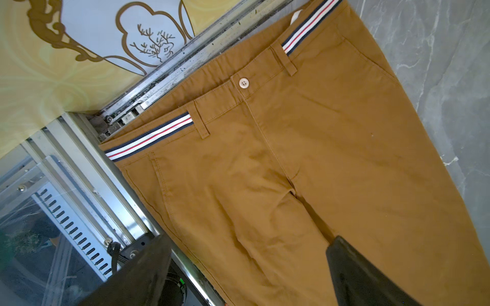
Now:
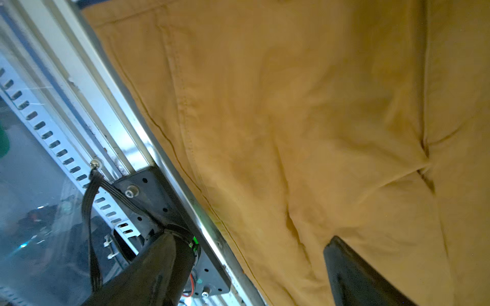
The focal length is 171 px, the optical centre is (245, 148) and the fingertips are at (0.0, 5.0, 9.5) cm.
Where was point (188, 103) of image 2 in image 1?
[167, 190]
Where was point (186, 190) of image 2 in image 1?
[172, 243]
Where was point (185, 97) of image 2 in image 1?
[166, 186]
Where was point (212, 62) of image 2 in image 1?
[177, 168]
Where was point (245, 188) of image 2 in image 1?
[206, 228]
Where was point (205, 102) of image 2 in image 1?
[176, 187]
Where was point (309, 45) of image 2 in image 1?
[221, 150]
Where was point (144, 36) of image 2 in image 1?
[144, 165]
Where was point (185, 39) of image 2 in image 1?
[163, 162]
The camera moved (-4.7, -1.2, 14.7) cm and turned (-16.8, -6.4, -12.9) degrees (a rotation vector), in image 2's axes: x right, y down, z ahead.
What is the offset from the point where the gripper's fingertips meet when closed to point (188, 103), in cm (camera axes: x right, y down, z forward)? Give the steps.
Match in image 1: (167, 190)
Lens distortion: small, but non-square pixels can throw off triangulation
Depth by eye: about 13.9 cm
Right of the camera: about -4.7 cm
Down from the camera: about -3.4 cm
From the fingertips = (right, down, depth) - fingertips = (-4.7, -3.4, 13.9) - (0.0, 5.0, 9.5) = (-4.7, -8.4, 4.4) cm
Between the fingers? no
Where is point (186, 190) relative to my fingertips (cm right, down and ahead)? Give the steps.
Match in image 1: (172, 243)
Lens distortion: small, but non-square pixels can throw off triangulation
Depth by eye: about 20.3 cm
Right of the camera: about -7.0 cm
Down from the camera: about 4.6 cm
From the fingertips = (right, down, depth) - fingertips = (-7.0, 4.6, 20.3) - (0.0, 5.0, 9.5) = (-7.0, -0.4, 10.8) cm
Between the fingers? no
